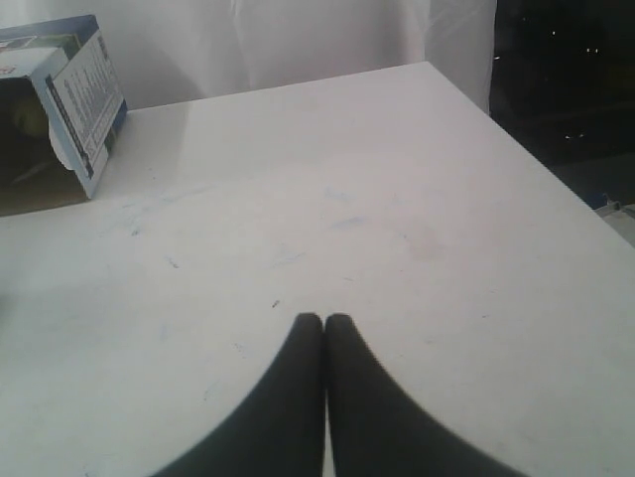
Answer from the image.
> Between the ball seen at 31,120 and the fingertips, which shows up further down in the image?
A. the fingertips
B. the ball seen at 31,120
A. the fingertips
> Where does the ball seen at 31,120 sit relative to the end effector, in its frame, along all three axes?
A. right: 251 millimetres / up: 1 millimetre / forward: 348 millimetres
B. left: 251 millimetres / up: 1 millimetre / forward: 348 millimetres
B. left: 251 millimetres / up: 1 millimetre / forward: 348 millimetres
